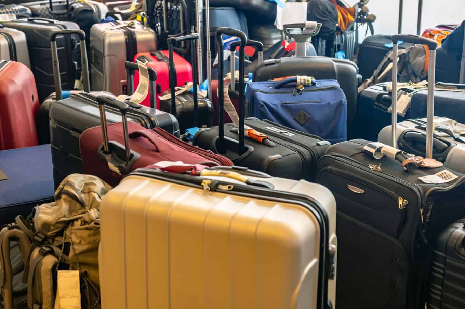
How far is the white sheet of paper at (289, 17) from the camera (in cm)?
417.2
